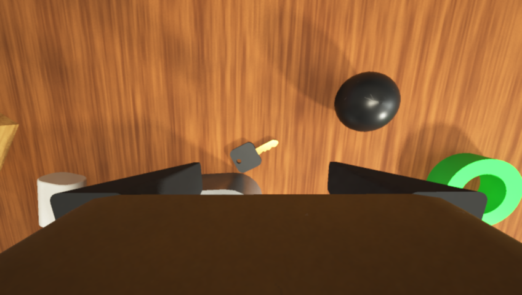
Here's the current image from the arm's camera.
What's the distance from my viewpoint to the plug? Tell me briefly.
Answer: About 160mm from the camera.
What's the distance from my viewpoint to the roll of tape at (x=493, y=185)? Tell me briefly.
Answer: About 157mm from the camera.
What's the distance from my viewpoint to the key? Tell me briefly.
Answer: About 168mm from the camera.
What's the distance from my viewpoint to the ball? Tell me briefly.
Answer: About 121mm from the camera.
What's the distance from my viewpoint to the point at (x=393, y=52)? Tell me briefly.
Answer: About 150mm from the camera.
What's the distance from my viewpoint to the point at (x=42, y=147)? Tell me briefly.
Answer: About 179mm from the camera.
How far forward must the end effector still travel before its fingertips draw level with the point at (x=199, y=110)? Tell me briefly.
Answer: About 50mm.
